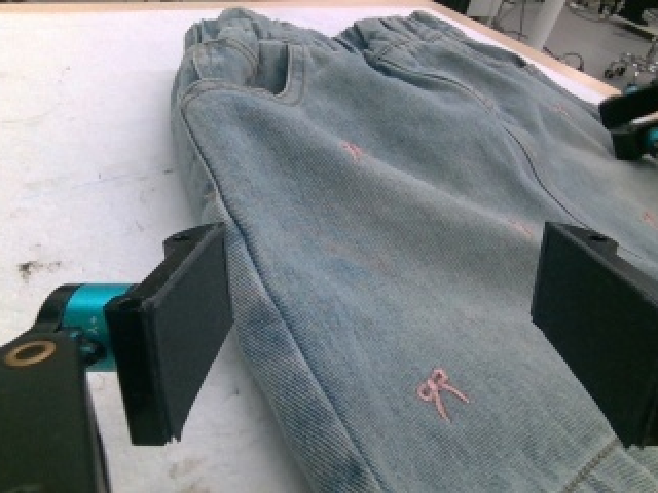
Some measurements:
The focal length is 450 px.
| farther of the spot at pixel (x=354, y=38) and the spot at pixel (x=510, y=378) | spot at pixel (x=354, y=38) |
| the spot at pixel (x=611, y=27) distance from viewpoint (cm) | 351.7 |
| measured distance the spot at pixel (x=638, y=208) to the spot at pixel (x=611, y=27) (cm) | 425.5 |
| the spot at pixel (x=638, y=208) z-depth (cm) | 26.5 |
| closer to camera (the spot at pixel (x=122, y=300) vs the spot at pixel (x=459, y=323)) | spot at pixel (x=122, y=300) |
